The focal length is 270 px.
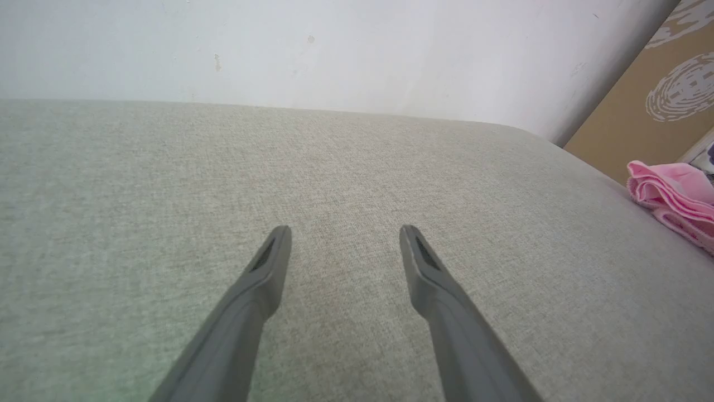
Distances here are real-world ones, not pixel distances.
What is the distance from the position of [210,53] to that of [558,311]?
0.457 metres

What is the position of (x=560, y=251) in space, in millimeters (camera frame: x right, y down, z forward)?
(137, 27, 181)

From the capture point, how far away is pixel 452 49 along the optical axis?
509mm

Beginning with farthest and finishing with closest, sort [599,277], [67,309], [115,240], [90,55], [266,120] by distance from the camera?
1. [90,55]
2. [266,120]
3. [599,277]
4. [115,240]
5. [67,309]

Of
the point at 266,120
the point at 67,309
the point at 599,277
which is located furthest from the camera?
the point at 266,120

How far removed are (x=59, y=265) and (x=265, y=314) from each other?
82mm

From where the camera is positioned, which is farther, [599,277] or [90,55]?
[90,55]

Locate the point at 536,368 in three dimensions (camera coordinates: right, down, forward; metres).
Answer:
(0.075, 0.065, 0.111)

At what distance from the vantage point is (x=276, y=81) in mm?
420

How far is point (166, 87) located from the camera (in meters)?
0.365

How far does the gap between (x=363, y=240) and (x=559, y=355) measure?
103mm

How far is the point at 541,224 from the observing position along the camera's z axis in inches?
7.97

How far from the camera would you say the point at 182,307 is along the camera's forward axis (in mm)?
94

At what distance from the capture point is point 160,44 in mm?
330

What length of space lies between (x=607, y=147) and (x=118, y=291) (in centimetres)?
113.1

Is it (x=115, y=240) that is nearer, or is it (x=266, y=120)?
(x=115, y=240)

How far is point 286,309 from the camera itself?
0.103 m

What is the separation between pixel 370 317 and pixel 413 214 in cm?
7.8

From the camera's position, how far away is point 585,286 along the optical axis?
0.526 feet

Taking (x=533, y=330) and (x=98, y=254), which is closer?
(x=98, y=254)

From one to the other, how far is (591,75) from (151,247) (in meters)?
1.074

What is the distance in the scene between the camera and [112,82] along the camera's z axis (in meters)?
0.335

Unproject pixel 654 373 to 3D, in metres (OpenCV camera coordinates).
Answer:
(0.149, 0.080, 0.125)
